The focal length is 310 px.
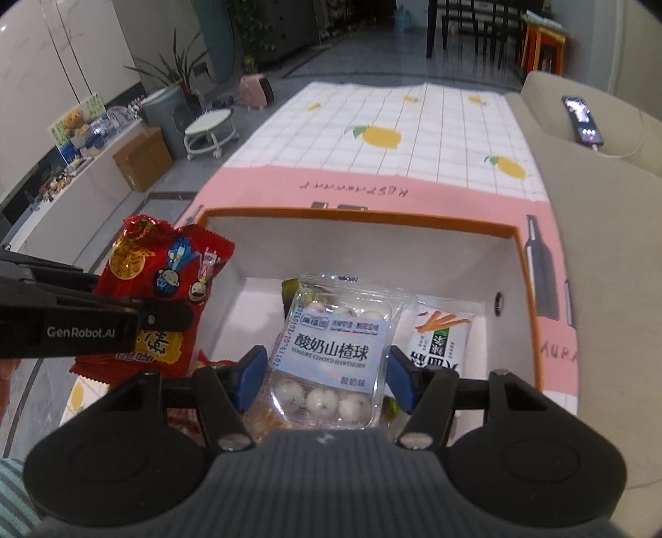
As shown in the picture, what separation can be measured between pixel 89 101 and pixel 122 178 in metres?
0.558

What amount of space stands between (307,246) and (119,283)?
0.183 metres

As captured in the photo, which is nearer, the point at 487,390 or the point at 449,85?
the point at 487,390

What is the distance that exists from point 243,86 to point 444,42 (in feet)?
8.262

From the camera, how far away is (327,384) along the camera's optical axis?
13.1 centimetres

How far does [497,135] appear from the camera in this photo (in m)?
0.512

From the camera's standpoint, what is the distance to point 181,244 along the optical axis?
185mm

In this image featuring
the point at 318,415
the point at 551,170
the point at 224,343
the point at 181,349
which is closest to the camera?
the point at 318,415

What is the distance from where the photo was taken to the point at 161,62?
149.6cm

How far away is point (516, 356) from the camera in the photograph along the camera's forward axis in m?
0.196

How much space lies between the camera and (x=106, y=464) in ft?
0.134

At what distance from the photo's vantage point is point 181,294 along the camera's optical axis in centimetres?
18.7

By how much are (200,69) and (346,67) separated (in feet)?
3.987

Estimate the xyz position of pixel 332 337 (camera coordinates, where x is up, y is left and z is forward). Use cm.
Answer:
(-2.7, -0.3, 14.1)

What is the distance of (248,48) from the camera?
7.352 feet

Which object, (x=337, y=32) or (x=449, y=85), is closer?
(x=449, y=85)

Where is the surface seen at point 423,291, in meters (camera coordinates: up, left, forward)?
(-0.012, -0.101, 0.314)
